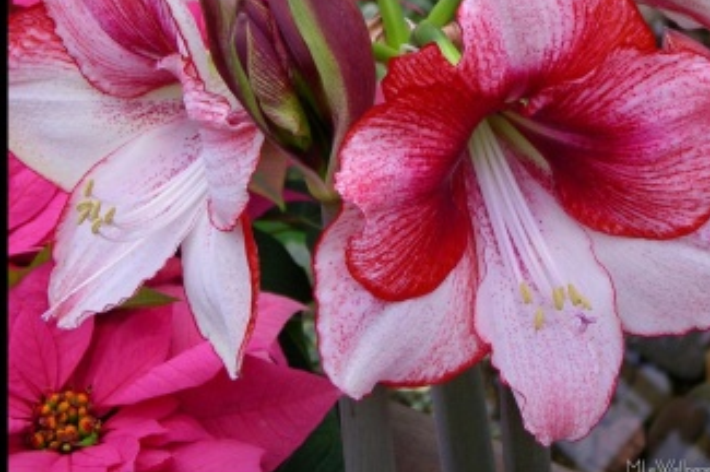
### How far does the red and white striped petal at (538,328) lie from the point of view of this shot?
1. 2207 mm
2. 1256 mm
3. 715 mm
3. 715 mm

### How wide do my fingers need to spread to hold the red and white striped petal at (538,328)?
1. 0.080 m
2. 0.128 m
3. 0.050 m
3. 0.050 m

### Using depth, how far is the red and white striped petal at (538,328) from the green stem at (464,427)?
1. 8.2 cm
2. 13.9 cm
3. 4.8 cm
1. 8.2 cm

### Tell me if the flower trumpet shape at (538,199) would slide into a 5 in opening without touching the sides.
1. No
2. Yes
1. No

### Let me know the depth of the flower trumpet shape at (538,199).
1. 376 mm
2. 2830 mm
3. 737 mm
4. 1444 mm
3. 737 mm

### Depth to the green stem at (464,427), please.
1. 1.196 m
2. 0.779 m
2. 0.779 m

